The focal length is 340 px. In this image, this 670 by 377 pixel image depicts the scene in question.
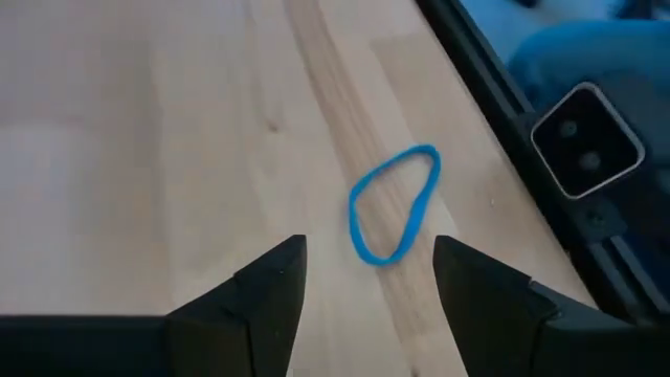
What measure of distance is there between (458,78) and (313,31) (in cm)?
10.4

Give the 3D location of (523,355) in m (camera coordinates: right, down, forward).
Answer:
(0.035, 0.031, 0.063)

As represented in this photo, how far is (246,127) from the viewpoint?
0.200 m

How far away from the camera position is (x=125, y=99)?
0.209 meters

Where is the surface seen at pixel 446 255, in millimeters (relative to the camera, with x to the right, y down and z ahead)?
(30, 18, 95)

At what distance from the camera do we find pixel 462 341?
8.7 centimetres

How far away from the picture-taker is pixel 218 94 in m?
0.211

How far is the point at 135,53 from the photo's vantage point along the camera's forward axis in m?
0.225

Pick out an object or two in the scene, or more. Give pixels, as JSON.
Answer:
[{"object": "band", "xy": [393, 216]}]

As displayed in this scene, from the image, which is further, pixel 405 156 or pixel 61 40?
pixel 61 40

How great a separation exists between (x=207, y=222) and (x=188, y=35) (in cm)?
14.3

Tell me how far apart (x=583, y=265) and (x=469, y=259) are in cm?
12.3

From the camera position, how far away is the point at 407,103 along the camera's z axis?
0.210m

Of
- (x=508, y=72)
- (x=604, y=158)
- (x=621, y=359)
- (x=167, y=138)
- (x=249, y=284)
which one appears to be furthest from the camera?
(x=508, y=72)

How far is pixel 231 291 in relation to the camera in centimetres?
6.7

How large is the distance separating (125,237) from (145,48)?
0.135m

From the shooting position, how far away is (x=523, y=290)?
2.72 inches

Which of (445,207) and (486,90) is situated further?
(486,90)
